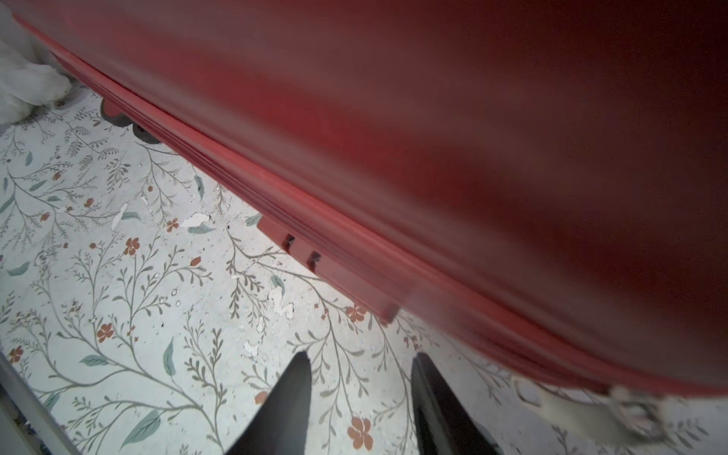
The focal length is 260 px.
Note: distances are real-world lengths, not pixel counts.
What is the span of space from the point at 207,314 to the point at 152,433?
86 millimetres

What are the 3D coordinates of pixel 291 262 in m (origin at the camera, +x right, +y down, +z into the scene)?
(-0.062, 0.033, 0.230)

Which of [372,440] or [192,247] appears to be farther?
[192,247]

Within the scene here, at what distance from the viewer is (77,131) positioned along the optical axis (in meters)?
0.357

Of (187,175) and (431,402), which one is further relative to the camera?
(187,175)

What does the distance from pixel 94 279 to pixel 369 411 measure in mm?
298

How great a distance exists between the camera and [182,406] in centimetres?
20.1

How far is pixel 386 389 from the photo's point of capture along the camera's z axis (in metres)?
0.183

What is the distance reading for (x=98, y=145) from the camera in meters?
0.338

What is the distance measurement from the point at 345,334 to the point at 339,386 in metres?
0.034

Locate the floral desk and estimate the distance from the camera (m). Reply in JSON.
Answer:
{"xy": [158, 314], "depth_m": 0.234}

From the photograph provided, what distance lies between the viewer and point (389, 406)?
7.03 inches

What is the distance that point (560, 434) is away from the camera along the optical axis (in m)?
0.158

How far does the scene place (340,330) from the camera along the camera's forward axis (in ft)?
0.664

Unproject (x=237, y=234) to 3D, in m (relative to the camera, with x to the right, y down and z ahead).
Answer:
(-0.121, 0.010, 0.251)

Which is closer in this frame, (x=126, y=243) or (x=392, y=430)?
(x=392, y=430)

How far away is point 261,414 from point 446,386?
0.171ft

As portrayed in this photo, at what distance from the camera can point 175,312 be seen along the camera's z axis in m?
0.232
